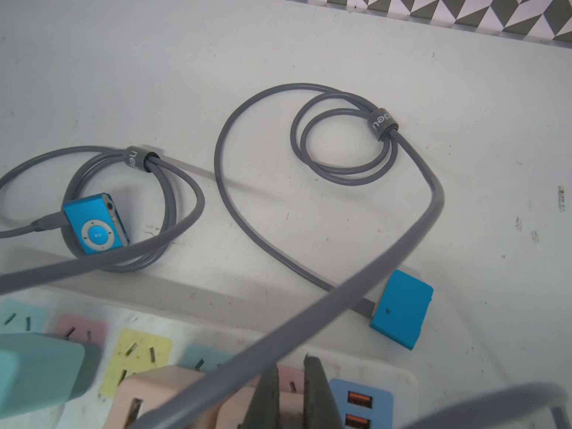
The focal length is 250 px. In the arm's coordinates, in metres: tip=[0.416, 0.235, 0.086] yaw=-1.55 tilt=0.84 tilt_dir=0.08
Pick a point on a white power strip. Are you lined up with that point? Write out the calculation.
White power strip: at (384, 370)
Where the gripper would land if it went straight down: (291, 356)
Gap right in the image ≈ 0.056 m
Gap up in the image ≈ -0.006 m
Image right, in the arm's axes = (cos(yaw), sin(yaw)) = (cos(-1.55), sin(-1.55)) = (0.021, -1.000)
Image up, in the arm's axes = (-sin(yaw), cos(yaw)) = (1.000, 0.021)
Move = gap right × image right + gap up × image up = 0.056 × (0.021, -1.000) + (-0.006) × (1.000, 0.021) = (-0.005, -0.056) m
New position = tip + move = (0.416, 0.235) + (-0.005, -0.056) = (0.411, 0.179) m
Distance to move = √((-0.005)² + (-0.056)²) = 0.056 m
Lined up (within 0.02 m)? 0.056 ≥ 0.02, so no
